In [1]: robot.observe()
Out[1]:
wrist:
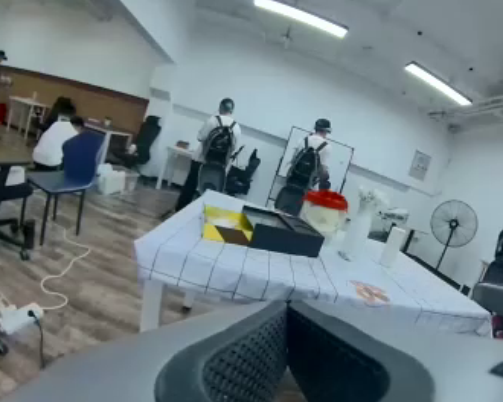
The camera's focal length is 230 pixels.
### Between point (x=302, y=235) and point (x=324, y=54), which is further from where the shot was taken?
Point (x=324, y=54) is the farther one.

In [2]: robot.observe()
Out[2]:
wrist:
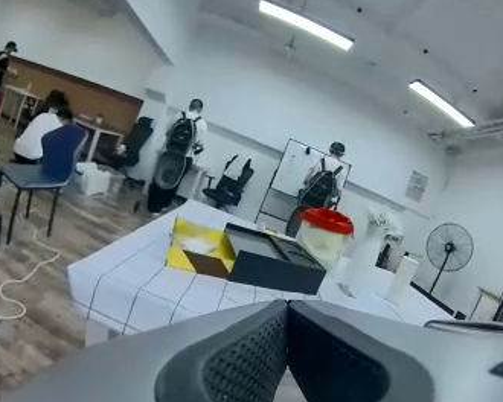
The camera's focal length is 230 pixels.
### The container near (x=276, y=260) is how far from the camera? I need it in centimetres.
The depth is 53.6 centimeters.

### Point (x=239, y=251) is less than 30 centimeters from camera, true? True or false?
false

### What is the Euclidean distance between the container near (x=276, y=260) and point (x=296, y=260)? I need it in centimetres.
Straight line: 7.5 centimeters.

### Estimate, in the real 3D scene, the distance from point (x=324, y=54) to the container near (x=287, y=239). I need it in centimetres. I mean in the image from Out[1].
Around 407.9 centimeters.

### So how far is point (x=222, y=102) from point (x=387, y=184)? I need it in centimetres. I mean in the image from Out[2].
It's about 337.8 centimeters.

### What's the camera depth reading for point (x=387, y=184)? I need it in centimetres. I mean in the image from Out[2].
Estimated at 386.3 centimeters.

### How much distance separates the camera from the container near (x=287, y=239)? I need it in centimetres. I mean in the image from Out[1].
Roughly 71.6 centimeters from the viewpoint.

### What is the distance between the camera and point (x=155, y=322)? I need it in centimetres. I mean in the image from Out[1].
The depth is 59.6 centimeters.

